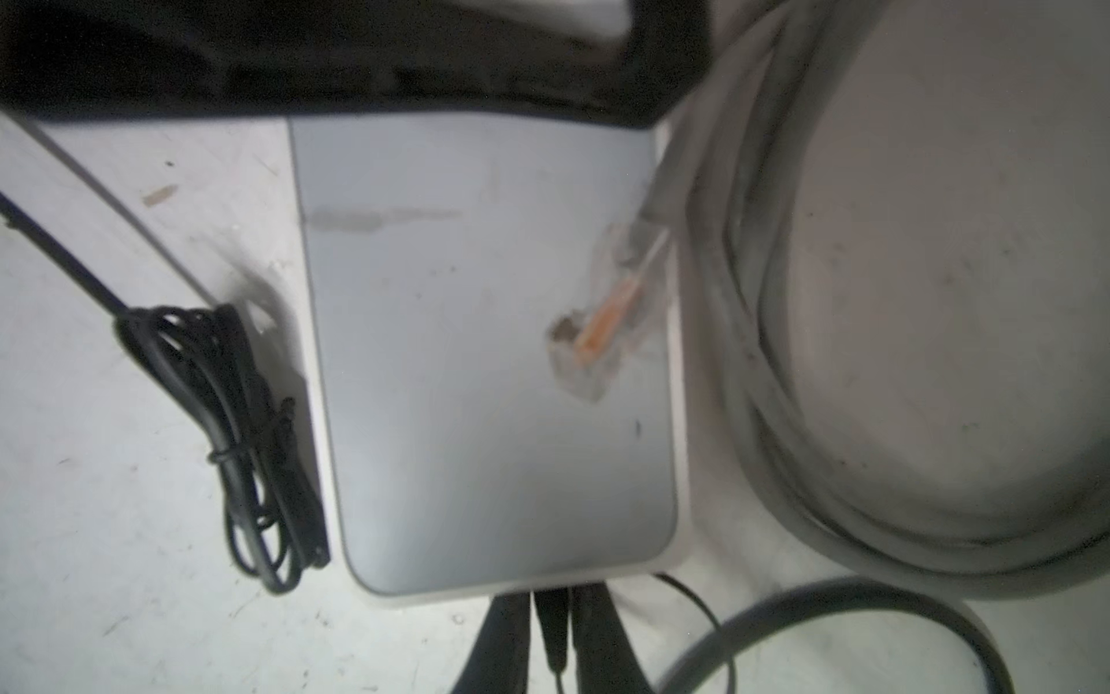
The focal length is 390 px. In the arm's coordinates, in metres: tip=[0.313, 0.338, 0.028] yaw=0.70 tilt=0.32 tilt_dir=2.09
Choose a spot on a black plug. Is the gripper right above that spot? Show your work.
Black plug: at (552, 625)
Spot straight below the gripper: (549, 563)
Offset right in the image ≈ 0.000 m
Offset up in the image ≈ -0.004 m
Image right, in the arm's axes = (cos(yaw), sin(yaw)) = (cos(0.70), sin(0.70)) = (0.765, 0.644)
Image up, in the arm's axes = (-sin(yaw), cos(yaw)) = (-0.644, 0.765)
Move = offset right · image right + offset up · image up = 0.000 · (0.765, 0.644) + (-0.004) · (-0.644, 0.765) = (0.003, -0.003) m
Goal = tip + move = (0.313, 0.338) + (0.003, -0.003) = (0.316, 0.335) m
Distance to move = √(0.003² + (-0.003)²) = 0.004 m
Lined up (within 0.02 m)? 0.004 < 0.02, so yes
